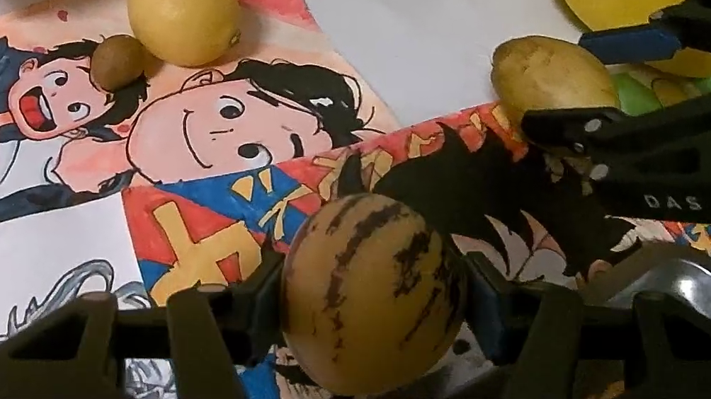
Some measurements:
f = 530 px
**When you look at this photo, can you tell me which of the two, the striped melon at (x=371, y=284) or the small brown round fruit at (x=120, y=57), is positioned farther away from the camera that took it?**
The small brown round fruit.

**Please work out how wide the striped melon at (x=371, y=284) is. Roughly is fine.**
Around 5 centimetres.

**What depth would a depth sensor at the camera report for the yellow lemon-like fruit at (x=183, y=9)? Roughly is fine.**
Around 24 centimetres.

